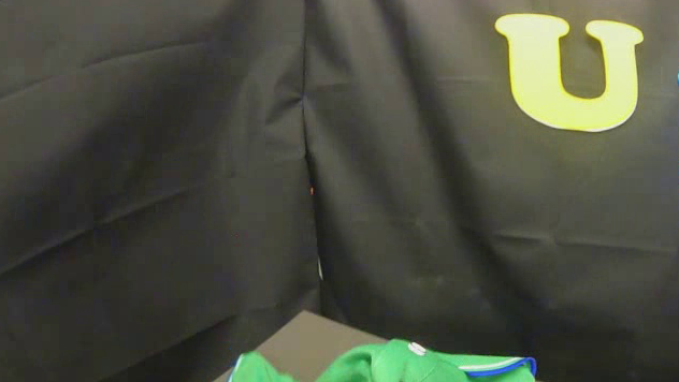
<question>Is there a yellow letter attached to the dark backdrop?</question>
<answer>Yes, there is.</answer>
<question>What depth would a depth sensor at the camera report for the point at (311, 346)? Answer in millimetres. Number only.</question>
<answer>361</answer>
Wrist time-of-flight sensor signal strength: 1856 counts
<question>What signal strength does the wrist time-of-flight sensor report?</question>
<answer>The sensor reports a signal strength of 1856 counts.</answer>
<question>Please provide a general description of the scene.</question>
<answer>Dark sheets hang as a backdrop and appear to meet at a vertical seam or corner. A yellow letter is attached towards the upper right. At the bottom, part of a green item with blue and white trim is visible in front of a flat greyish-brown surface.</answer>
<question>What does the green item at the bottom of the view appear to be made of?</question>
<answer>It appears to be fabric.</answer>
